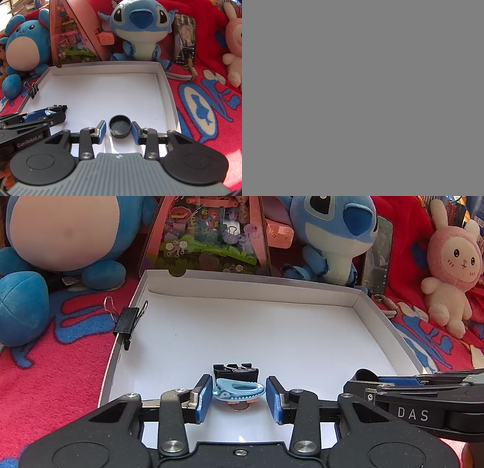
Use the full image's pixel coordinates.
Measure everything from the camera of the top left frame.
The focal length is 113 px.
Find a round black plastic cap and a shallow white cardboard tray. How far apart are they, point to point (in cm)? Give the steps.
Round black plastic cap: at (119, 128), depth ≈ 16.5 cm
Shallow white cardboard tray: at (166, 90), depth ≈ 19.5 cm
Offset in the image plane ≈ 10.4 cm
Depth offset = 19.5 − 16.5 = 3.0 cm
Straight-line distance = √(offset in the image plane² + depth offset²) = √(10.4² + 3.0²) = 10.8 cm
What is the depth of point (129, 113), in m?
0.20
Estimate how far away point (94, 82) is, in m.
0.26
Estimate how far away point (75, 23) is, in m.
0.23
